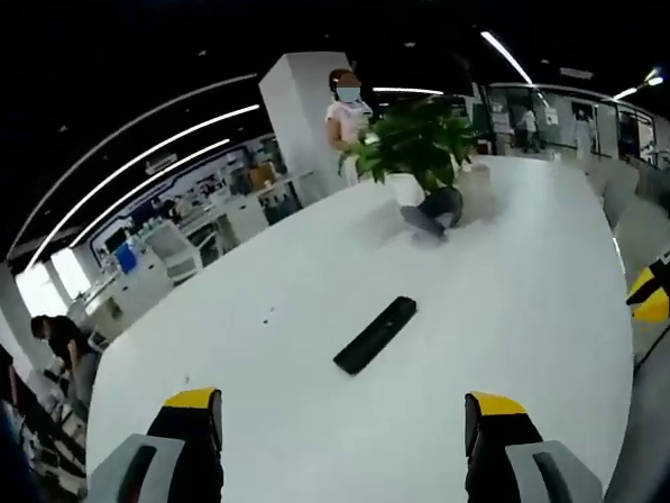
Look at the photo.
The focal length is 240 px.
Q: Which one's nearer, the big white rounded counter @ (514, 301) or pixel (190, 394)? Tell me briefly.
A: Closer: pixel (190, 394)
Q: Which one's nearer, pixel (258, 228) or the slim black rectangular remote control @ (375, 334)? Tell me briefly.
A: Closer: the slim black rectangular remote control @ (375, 334)
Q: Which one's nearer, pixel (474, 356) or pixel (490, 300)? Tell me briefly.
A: Closer: pixel (474, 356)
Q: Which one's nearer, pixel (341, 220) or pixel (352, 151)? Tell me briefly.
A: Closer: pixel (352, 151)
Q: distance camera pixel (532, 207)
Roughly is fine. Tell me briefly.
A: Somewhere near 49 cm.
